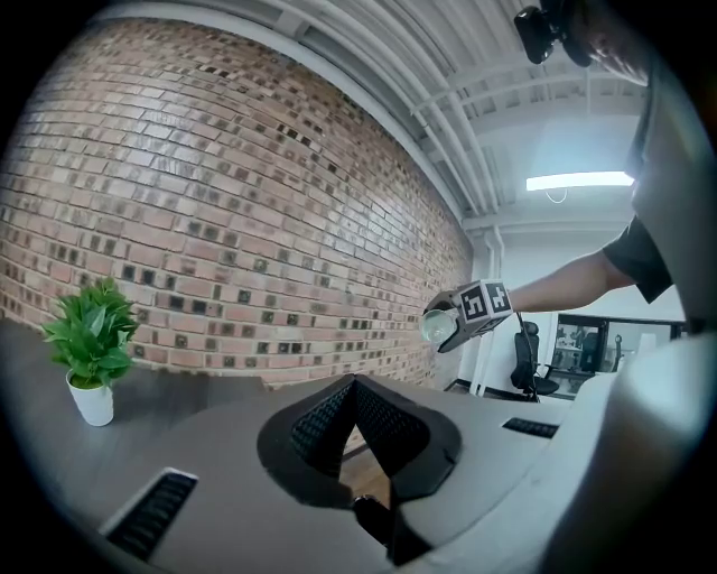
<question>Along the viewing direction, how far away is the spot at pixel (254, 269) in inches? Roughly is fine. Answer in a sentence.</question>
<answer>By my estimate, the spot at pixel (254, 269) is 21 inches from the camera.</answer>
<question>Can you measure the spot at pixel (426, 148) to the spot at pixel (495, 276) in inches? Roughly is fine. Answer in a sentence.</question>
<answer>Taking depth into account, the spot at pixel (426, 148) and the spot at pixel (495, 276) are 77 inches apart.</answer>
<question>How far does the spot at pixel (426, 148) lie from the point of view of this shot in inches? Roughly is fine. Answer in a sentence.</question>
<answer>In camera coordinates, the spot at pixel (426, 148) has a depth of 53 inches.</answer>
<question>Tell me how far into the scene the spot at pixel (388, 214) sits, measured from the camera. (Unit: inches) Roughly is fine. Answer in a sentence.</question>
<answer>By my estimate, the spot at pixel (388, 214) is 39 inches from the camera.</answer>
